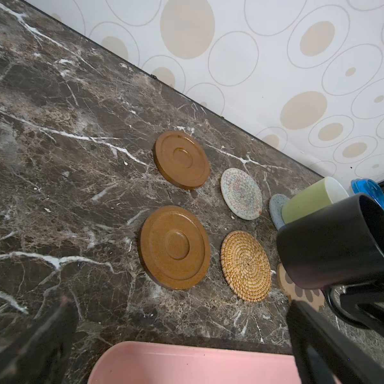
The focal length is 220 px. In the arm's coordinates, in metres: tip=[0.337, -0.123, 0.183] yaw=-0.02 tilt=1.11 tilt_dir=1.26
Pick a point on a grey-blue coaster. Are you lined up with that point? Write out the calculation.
Grey-blue coaster: at (275, 207)
Going straight down, the gripper lands at: (95, 330)
Offset right in the image ≈ 0.323 m
Offset up in the image ≈ 0.211 m
Image right, in the arm's axes = (cos(yaw), sin(yaw)) = (cos(-0.02), sin(-0.02)) = (1.000, -0.020)
Image up, in the arm's axes = (-sin(yaw), cos(yaw)) = (0.020, 1.000)
Move = offset right × image right + offset up × image up = 0.323 × (1.000, -0.020) + 0.211 × (0.020, 1.000) = (0.327, 0.205) m
Goal = tip + move = (0.337, -0.123) + (0.327, 0.205) = (0.664, 0.082) m
Length of the move = √(0.327² + 0.205²) = 0.386 m
Lined up (within 0.02 m)? 0.386 ≥ 0.02, so no
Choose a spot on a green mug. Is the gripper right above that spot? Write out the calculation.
Green mug: at (309, 202)
Going straight down, the gripper lands at: (95, 330)
Offset right in the image ≈ 0.326 m
Offset up in the image ≈ 0.190 m
Image right, in the arm's axes = (cos(yaw), sin(yaw)) = (cos(-0.02), sin(-0.02)) = (1.000, -0.020)
Image up, in the arm's axes = (-sin(yaw), cos(yaw)) = (0.020, 1.000)
Move = offset right × image right + offset up × image up = 0.326 × (1.000, -0.020) + 0.190 × (0.020, 1.000) = (0.330, 0.183) m
Goal = tip + move = (0.337, -0.123) + (0.330, 0.183) = (0.667, 0.060) m
Length of the move = √(0.330² + 0.183²) = 0.377 m
Lined up (within 0.02 m)? 0.377 ≥ 0.02, so no
